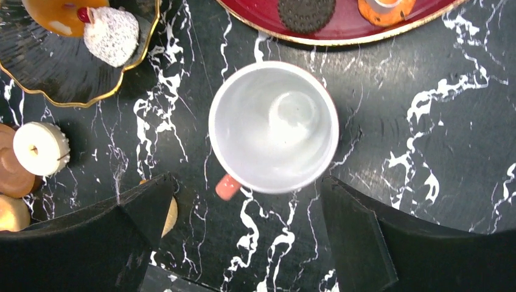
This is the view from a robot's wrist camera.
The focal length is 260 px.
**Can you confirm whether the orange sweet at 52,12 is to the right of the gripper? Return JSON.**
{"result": false}

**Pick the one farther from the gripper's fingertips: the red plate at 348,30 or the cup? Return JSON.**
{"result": "red plate"}

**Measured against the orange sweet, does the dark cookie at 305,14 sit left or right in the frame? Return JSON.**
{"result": "right"}

